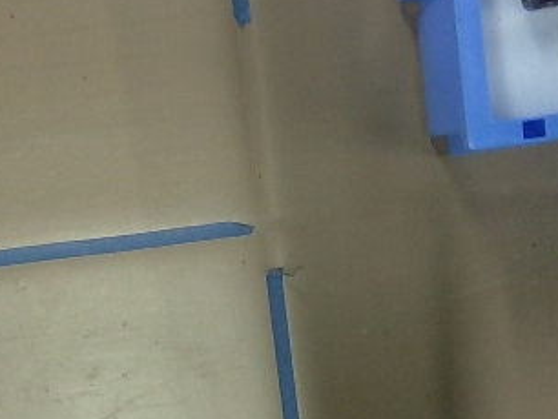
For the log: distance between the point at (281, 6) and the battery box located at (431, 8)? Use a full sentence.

The actual distance between the point at (281, 6) and the battery box located at (431, 8) is close to 8.9 centimeters.

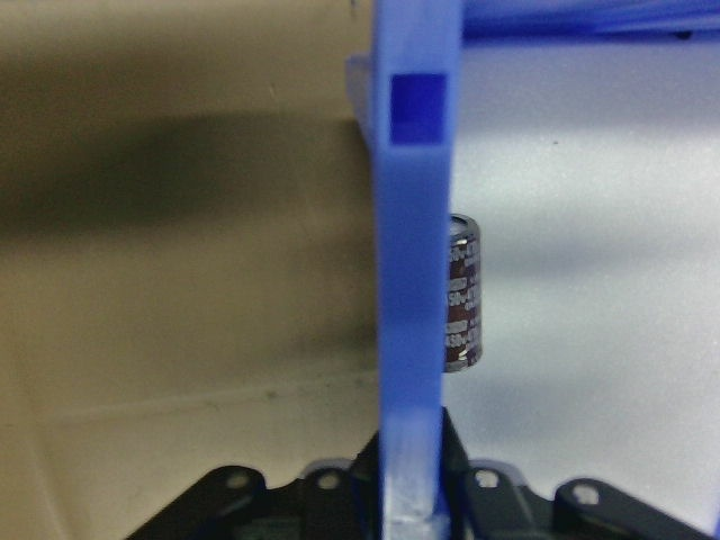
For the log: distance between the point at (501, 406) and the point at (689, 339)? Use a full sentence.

The actual distance between the point at (501, 406) and the point at (689, 339) is close to 13.5 centimeters.

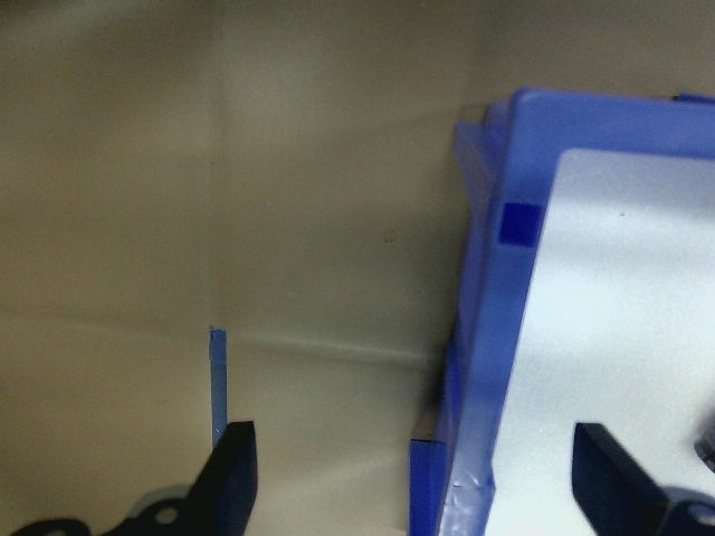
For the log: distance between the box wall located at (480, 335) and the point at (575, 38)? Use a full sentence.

The actual distance between the box wall located at (480, 335) and the point at (575, 38) is close to 16.4 centimeters.

